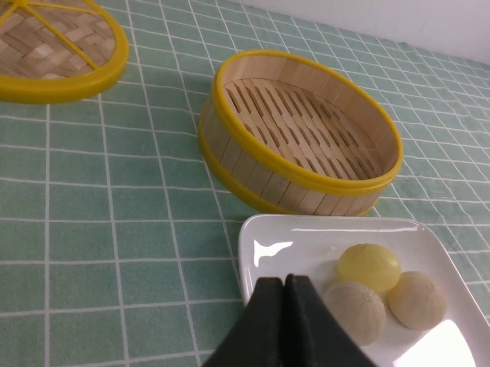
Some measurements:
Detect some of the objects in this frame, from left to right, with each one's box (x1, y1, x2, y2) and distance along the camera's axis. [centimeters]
1. round bamboo basket: [198, 50, 403, 216]; 51.5 cm
2. beige round food item: [323, 281, 386, 347]; 36.4 cm
3. yellow round food item: [337, 244, 401, 294]; 40.0 cm
4. beige round food item: [386, 271, 447, 330]; 40.0 cm

